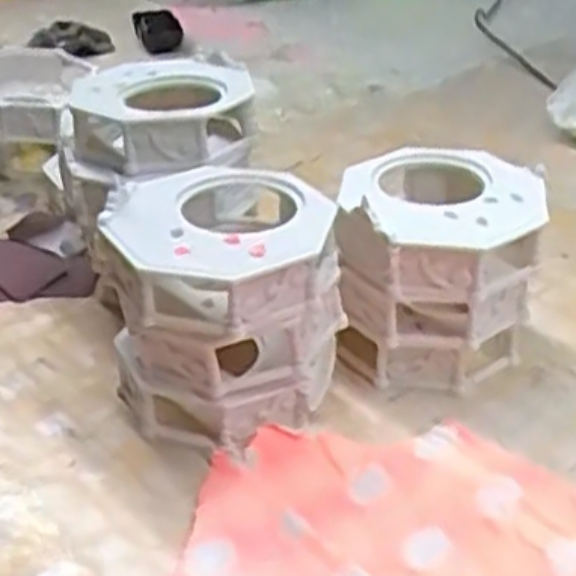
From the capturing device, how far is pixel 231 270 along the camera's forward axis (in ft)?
1.542

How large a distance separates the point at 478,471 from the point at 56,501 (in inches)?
8.55

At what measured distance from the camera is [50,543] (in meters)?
0.475

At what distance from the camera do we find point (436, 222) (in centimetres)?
52.6

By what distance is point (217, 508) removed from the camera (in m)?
0.489

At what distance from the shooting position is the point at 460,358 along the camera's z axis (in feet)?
1.857

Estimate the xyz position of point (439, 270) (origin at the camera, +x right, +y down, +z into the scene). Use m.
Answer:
(0.081, -0.009, 0.522)

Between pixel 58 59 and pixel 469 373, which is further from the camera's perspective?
pixel 58 59

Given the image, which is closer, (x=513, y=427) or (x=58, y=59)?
(x=513, y=427)

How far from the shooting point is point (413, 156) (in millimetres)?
592

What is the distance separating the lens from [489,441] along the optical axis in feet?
1.715

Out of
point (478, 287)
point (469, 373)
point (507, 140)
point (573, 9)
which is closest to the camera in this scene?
point (478, 287)

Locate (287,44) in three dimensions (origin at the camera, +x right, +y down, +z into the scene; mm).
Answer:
(-1, -296, 1164)

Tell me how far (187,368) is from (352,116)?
48.0cm

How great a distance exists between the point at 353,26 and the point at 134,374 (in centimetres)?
82.4

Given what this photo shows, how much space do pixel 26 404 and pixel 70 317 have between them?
0.089 m

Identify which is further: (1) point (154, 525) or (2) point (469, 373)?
(2) point (469, 373)

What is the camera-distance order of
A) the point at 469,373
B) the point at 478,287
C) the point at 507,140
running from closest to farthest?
the point at 478,287, the point at 469,373, the point at 507,140

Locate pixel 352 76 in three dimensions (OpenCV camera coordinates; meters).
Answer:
(0.064, -0.213, 0.964)

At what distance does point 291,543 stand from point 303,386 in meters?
0.086

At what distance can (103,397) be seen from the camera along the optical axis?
568 mm

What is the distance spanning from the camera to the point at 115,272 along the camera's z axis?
1.679 feet

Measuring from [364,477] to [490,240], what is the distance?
14.1cm
